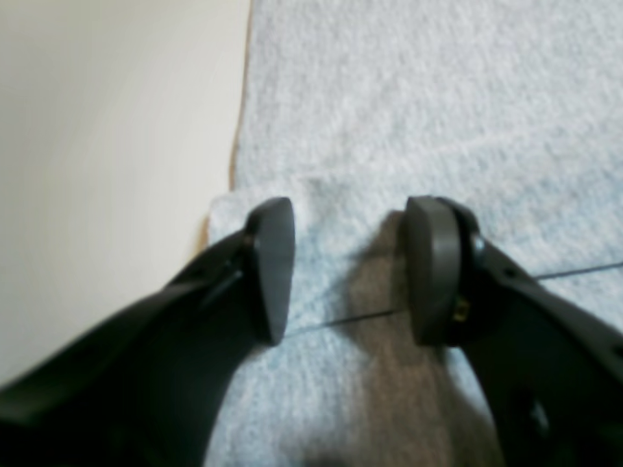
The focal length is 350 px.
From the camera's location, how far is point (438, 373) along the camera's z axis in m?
0.107

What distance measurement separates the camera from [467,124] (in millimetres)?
129

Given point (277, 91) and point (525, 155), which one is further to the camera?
point (277, 91)

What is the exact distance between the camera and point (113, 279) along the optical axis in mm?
159

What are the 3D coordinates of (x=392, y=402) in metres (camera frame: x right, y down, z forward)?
(0.026, 0.054, 0.109)

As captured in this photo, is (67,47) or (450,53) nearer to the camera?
(450,53)

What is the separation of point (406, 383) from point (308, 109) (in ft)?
0.375

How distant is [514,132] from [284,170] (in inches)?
3.50

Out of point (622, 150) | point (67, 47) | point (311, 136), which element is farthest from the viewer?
point (67, 47)

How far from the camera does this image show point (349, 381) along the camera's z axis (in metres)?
0.115

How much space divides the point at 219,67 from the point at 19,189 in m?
0.118

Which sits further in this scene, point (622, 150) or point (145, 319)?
point (622, 150)

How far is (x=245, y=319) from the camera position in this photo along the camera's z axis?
0.095 metres

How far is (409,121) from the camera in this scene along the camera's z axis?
137 mm

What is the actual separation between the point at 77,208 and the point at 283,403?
132mm

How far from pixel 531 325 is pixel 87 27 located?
0.265 m

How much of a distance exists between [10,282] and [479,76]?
225 millimetres

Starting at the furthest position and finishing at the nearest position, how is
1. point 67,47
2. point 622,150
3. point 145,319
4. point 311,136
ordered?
point 67,47, point 311,136, point 622,150, point 145,319

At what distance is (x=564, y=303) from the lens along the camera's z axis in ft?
0.211

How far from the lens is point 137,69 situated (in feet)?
0.627

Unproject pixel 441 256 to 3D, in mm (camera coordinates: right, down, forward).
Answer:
(31, 6, 81)

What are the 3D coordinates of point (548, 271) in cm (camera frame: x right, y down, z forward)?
(7.7, 1.2, 10.5)

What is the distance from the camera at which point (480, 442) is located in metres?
0.096
